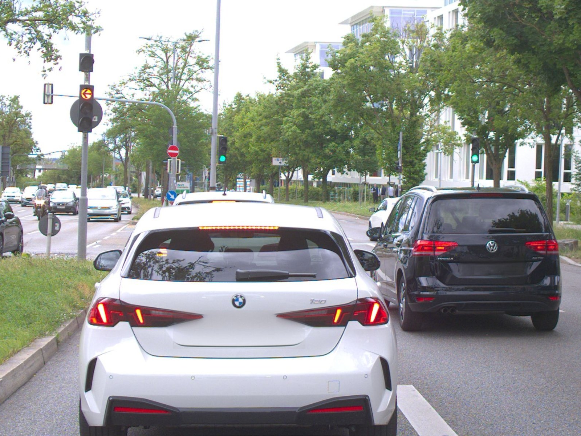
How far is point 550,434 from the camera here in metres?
8.24

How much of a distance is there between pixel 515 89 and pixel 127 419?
3575 cm

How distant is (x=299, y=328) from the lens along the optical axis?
21.3ft

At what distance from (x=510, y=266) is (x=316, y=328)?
6.58 m

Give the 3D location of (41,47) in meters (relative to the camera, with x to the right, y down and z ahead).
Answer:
(-3.06, -2.08, 15.23)

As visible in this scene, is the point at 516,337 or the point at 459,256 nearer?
the point at 459,256

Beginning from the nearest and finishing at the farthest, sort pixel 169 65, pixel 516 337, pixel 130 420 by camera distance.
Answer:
pixel 130 420 < pixel 516 337 < pixel 169 65

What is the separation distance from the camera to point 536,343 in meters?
13.2

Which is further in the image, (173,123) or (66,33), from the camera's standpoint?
(173,123)

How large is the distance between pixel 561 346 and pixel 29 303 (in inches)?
229

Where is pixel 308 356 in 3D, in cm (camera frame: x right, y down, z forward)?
(9, 72, 654)

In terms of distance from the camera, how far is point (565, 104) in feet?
125

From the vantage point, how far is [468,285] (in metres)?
12.8

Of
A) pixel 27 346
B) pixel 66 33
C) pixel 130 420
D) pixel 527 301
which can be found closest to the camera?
pixel 130 420

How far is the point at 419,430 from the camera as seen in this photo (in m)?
8.20

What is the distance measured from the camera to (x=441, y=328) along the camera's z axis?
12.8 meters

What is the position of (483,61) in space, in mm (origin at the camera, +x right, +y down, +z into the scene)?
(6050, -4846, 39033)

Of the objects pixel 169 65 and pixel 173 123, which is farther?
pixel 169 65

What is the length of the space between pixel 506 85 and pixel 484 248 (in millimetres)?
29117

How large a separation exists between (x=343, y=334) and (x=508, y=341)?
716cm

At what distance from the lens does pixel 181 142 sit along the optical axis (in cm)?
5846

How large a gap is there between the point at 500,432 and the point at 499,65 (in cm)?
3092

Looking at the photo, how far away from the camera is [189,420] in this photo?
6456 millimetres
